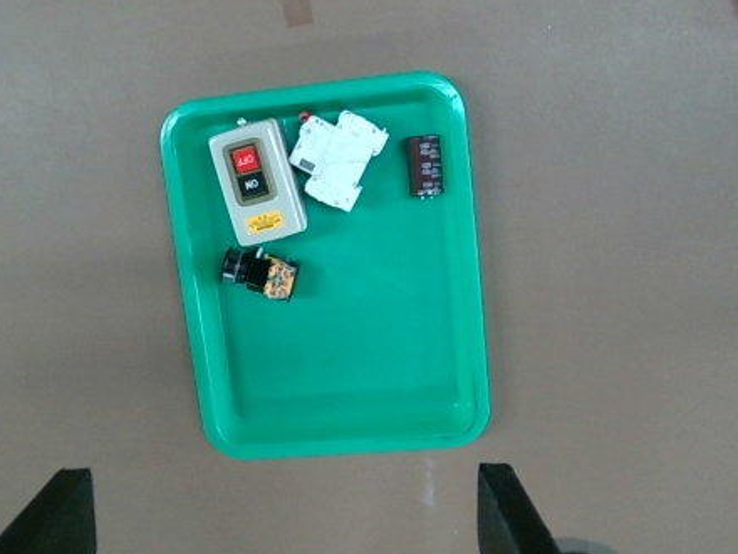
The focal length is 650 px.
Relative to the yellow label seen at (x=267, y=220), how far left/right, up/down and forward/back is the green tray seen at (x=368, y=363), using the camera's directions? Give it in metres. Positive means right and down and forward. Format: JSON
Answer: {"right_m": 0.088, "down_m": 0.132, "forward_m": 0.061}
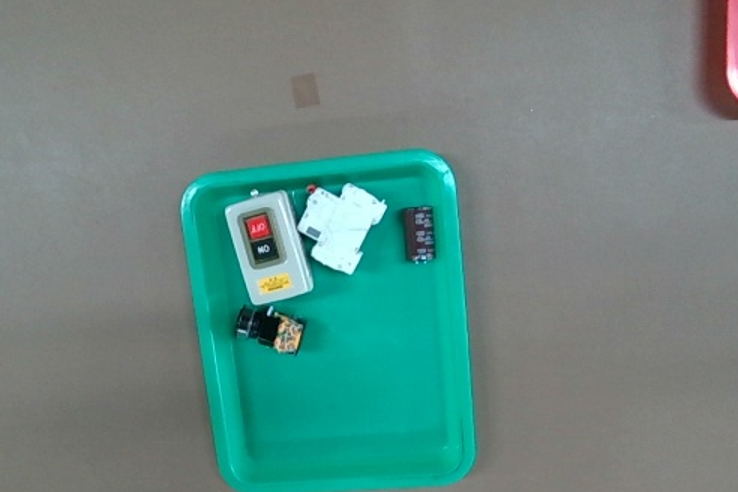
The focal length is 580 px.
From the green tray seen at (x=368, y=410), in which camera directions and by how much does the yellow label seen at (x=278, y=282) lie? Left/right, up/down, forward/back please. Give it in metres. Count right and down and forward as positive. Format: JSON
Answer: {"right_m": -0.087, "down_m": -0.131, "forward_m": -0.064}
